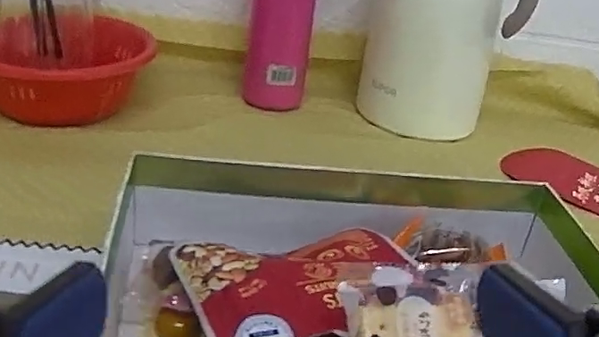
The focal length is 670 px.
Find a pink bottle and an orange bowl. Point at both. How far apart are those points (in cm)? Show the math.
Pink bottle: at (282, 7), depth ~ 64.0 cm
Orange bowl: at (61, 80), depth ~ 52.1 cm
Gap in the image plane ~ 19.3 cm
Depth gap = 64.0 - 52.1 = 11.9 cm
Straight-line distance = sqrt(gap in the image plane**2 + depth gap**2) = sqrt(19.3**2 + 11.9**2) = 22.7 cm
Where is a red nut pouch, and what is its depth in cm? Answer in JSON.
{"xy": [282, 290], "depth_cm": 31.9}
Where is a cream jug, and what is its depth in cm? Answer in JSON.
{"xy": [449, 7], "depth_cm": 61.9}
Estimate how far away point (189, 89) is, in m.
0.678
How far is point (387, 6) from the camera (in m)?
0.656
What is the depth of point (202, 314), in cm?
30.8
